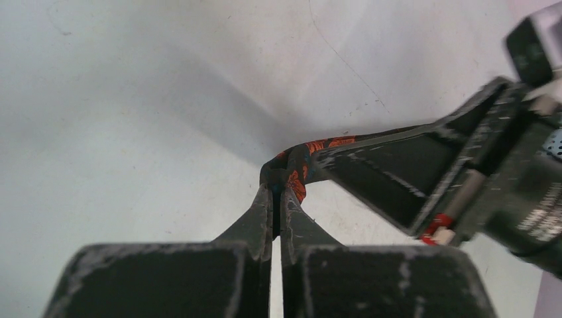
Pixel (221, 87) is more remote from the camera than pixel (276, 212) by 10.1 cm.
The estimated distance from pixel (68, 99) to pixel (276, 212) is 14.2 cm.
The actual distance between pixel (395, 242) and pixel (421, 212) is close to 21.0 cm.
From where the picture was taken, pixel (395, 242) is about 34.6 cm away.
